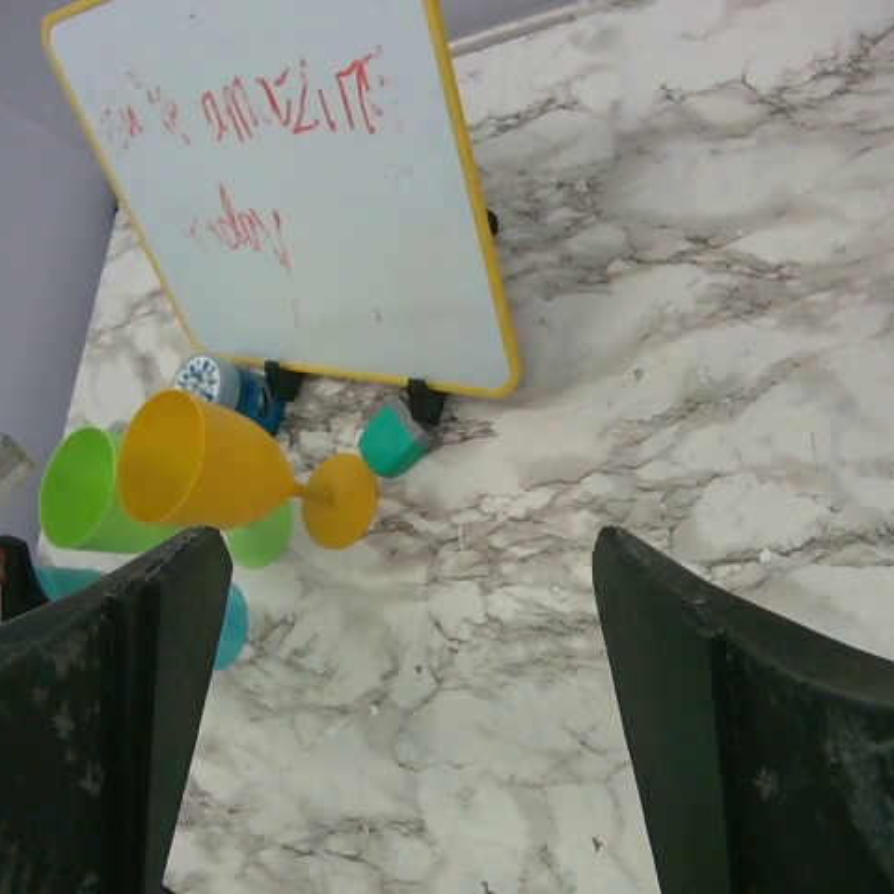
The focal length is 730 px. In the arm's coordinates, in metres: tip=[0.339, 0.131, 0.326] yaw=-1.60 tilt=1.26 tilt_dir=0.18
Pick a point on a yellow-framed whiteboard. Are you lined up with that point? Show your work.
Yellow-framed whiteboard: pixel (282, 140)
Going straight down, the gripper lands at: (732, 641)
Gap right in the picture ≈ -0.189 m
Gap up in the picture ≈ 0.300 m
Picture right, in the arm's axes = (cos(yaw), sin(yaw)) = (cos(-1.60), sin(-1.60)) = (-0.029, -1.000)
Picture up, in the arm's axes = (-sin(yaw), cos(yaw)) = (1.000, -0.029)
Move = gap right × picture right + gap up × picture up = -0.189 × (-0.029, -1.000) + 0.300 × (1.000, -0.029) = (0.305, 0.180) m
New position = tip + move = (0.339, 0.131) + (0.305, 0.180) = (0.644, 0.311) m
Distance to move = √(0.305² + 0.180²) = 0.354 m
Lined up (within 0.02 m)? 0.354 ≥ 0.02, so no
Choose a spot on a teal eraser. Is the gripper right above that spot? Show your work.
Teal eraser: pixel (393, 446)
Going straight down, the gripper lands at: (732, 641)
Gap right in the picture ≈ -0.206 m
Gap up in the picture ≈ 0.145 m
Picture right, in the arm's axes = (cos(yaw), sin(yaw)) = (cos(-1.60), sin(-1.60)) = (-0.029, -1.000)
Picture up, in the arm's axes = (-sin(yaw), cos(yaw)) = (1.000, -0.029)
Move = gap right × picture right + gap up × picture up = -0.206 × (-0.029, -1.000) + 0.145 × (1.000, -0.029) = (0.151, 0.202) m
New position = tip + move = (0.339, 0.131) + (0.151, 0.202) = (0.490, 0.333) m
Distance to move = √(0.151² + 0.202²) = 0.252 m
Lined up (within 0.02 m)? 0.252 ≥ 0.02, so no
